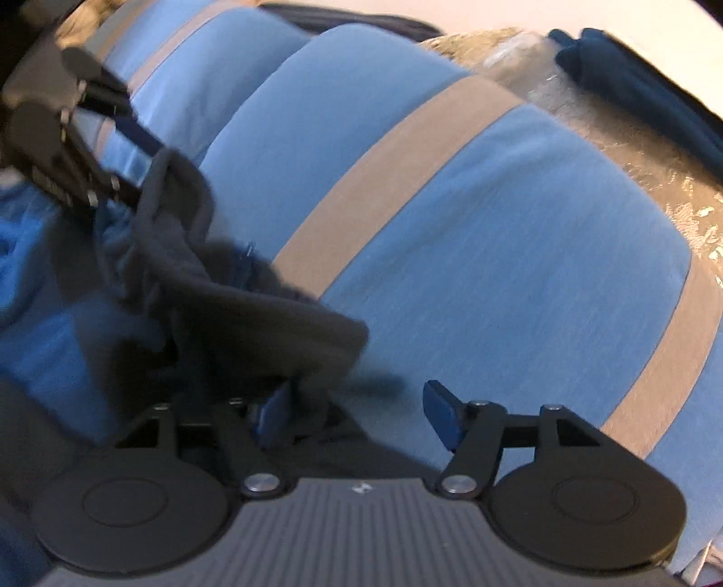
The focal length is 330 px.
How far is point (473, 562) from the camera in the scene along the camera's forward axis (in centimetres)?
3.5

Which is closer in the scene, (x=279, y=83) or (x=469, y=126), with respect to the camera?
(x=469, y=126)

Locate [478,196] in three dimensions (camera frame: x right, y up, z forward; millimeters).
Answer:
(70, 63, 180)

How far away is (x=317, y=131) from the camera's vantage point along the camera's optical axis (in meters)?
0.224

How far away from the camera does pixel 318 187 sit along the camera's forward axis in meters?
0.217

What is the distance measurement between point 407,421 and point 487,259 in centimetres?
10.1

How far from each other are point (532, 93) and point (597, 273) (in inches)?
9.10

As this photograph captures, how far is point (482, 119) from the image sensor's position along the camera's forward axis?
18.5 cm

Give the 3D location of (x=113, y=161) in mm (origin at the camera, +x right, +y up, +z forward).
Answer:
(-329, 191, 327)

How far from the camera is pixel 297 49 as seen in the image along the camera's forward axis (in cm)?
28.6

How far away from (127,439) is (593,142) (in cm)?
39.0

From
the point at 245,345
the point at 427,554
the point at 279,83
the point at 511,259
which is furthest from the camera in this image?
the point at 279,83

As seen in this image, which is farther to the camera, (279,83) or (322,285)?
(279,83)

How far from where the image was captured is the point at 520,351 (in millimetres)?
166

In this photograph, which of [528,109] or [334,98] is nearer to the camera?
[528,109]

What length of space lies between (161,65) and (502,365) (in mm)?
499

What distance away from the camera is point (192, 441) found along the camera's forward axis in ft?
0.255

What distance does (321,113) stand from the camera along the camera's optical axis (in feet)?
0.742

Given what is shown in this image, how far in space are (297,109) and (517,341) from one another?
0.235m

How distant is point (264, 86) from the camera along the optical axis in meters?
0.265

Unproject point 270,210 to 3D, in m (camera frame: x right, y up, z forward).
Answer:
(-0.065, 0.068, 0.231)

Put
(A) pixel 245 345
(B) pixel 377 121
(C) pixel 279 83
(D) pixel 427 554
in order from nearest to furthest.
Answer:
1. (D) pixel 427 554
2. (A) pixel 245 345
3. (B) pixel 377 121
4. (C) pixel 279 83

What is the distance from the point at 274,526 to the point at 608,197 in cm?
22.4
